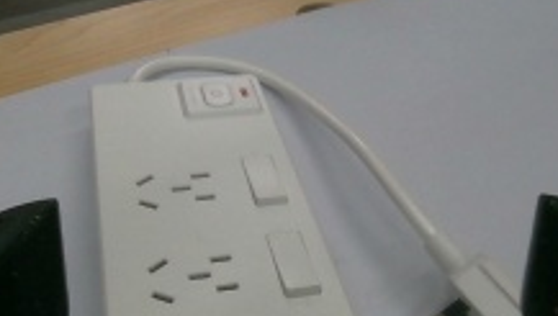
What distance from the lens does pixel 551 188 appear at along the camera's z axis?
11.70 inches

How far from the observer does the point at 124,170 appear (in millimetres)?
230

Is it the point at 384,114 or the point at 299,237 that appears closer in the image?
the point at 299,237

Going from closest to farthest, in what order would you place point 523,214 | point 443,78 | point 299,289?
point 299,289, point 523,214, point 443,78

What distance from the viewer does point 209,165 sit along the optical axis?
239mm

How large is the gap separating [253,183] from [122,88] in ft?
0.29

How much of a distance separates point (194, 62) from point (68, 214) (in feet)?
0.41

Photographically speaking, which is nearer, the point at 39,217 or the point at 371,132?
the point at 39,217

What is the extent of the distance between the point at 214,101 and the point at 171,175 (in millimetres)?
53

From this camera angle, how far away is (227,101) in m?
0.27

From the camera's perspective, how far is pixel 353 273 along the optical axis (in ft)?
0.78

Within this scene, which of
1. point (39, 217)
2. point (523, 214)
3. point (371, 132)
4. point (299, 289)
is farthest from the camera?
point (371, 132)

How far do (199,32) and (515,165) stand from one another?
8.95 inches

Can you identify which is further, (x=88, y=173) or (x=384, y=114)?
(x=384, y=114)

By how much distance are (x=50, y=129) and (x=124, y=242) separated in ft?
0.35

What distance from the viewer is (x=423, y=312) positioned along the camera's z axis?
230mm

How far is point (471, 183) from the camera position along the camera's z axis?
0.29 m

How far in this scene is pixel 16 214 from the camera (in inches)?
3.42

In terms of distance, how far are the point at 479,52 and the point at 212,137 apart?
223 mm

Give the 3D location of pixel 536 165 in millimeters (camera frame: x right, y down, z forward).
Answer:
(137, 5, 310)

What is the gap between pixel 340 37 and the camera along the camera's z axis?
0.38 meters

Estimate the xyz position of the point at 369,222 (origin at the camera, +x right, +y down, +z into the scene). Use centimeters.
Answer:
(4.1, 3.0, 26.2)

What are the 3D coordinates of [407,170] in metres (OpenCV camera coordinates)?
(0.065, 0.007, 0.292)
